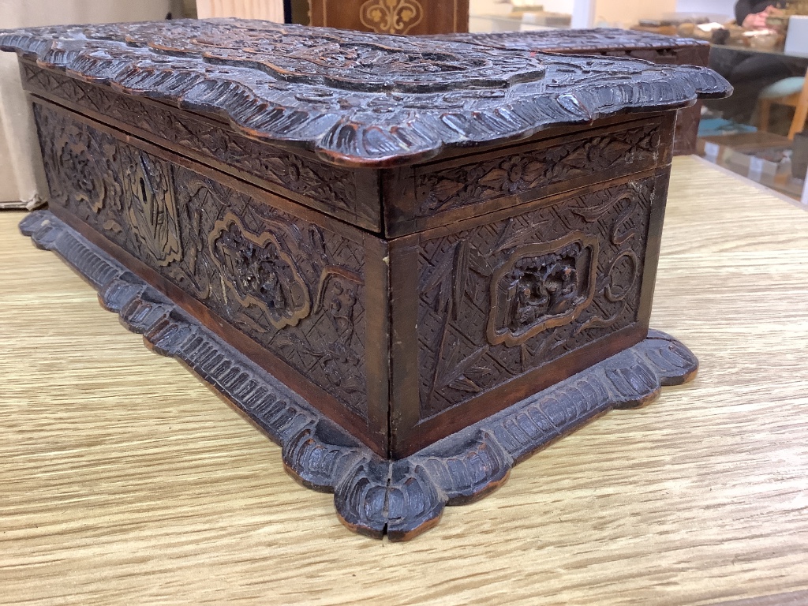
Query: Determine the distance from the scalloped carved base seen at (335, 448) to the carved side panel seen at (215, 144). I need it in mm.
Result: 199 millimetres
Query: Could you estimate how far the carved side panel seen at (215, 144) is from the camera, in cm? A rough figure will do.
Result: 66 centimetres
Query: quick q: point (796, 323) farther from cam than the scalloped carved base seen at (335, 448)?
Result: yes
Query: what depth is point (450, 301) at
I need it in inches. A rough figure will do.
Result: 24 inches
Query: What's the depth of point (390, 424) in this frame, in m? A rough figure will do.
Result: 0.60 metres
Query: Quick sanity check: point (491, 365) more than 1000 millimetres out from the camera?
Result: no
